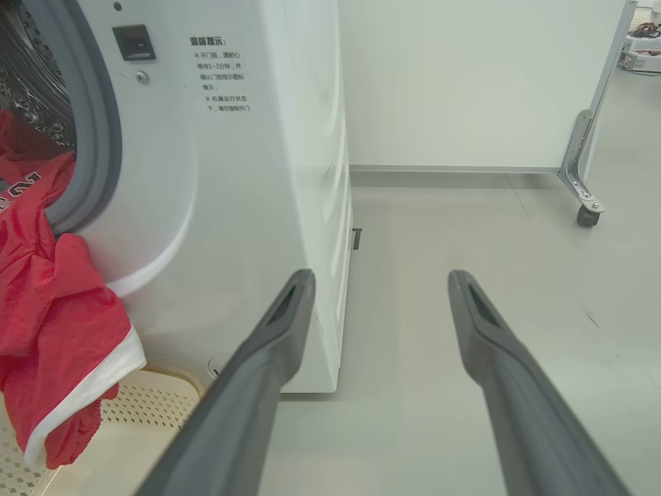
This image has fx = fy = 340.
1. Please tell me the depth of the point at 307,219 as seen from the camera. Measure in m.
Approx. 0.332 meters
2. The big bare grey floor at 653,291: more than 1 meter from the lens or not?
Nope
3. depth from camera for the white panel at 479,83
Measure in m.
Approx. 0.821 meters
4. what is distance of the caster wheel at 586,215 to the camera
Measure in m.
Approx. 0.781 meters
5. Identify whichever of the washing machine at 235,208 and the point at 428,90 lies farther from the camera.
The point at 428,90
6. From the camera's point of view, which is nearer: the point at 304,92 or the point at 592,364?
The point at 304,92
